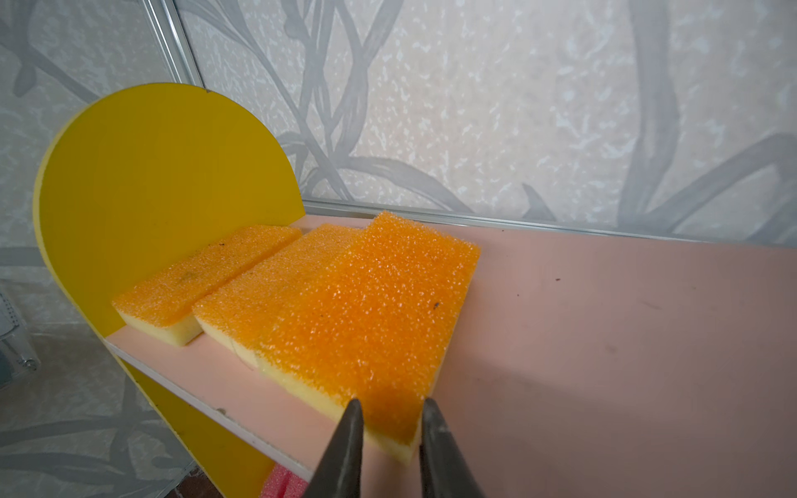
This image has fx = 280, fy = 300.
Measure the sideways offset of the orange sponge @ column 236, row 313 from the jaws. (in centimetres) Left by 8.2 centimetres.
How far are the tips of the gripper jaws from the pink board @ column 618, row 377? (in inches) Roughly 3.8 inches.
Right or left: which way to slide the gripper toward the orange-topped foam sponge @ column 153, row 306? Left.
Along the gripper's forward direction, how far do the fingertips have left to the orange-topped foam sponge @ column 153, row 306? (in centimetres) Roughly 8.0 centimetres.
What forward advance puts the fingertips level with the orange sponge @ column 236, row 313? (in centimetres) Roughly 6.4 centimetres.
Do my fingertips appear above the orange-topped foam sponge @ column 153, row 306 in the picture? No.
